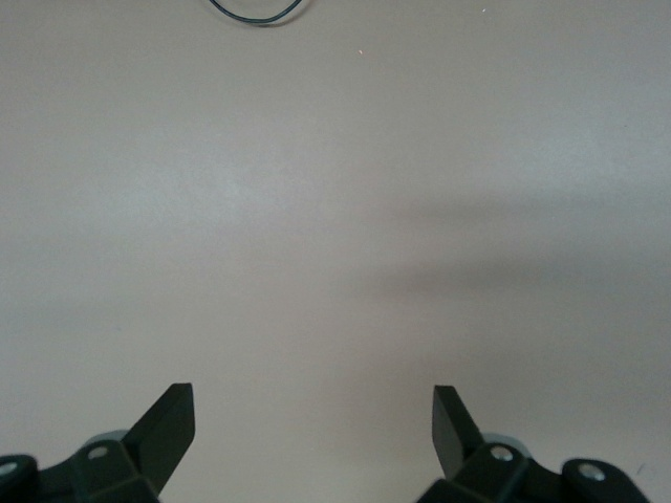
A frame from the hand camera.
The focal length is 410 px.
Operator: At what distance from the camera does the point at (101, 248) appear?
Robot: 22.8 inches
Operator: At what distance from the camera does the point at (267, 449) appear?
Robot: 24.1 inches
Operator: At what distance from the camera does the point at (63, 17) appear?
Robot: 21.5 inches
Operator: At what distance from the camera does the point at (493, 65) appear?
Robot: 20.8 inches
Operator: At what distance from the camera does the point at (490, 62) appear?
Robot: 20.8 inches
Operator: At what distance from the camera does the point at (394, 27) appear?
Robot: 20.9 inches
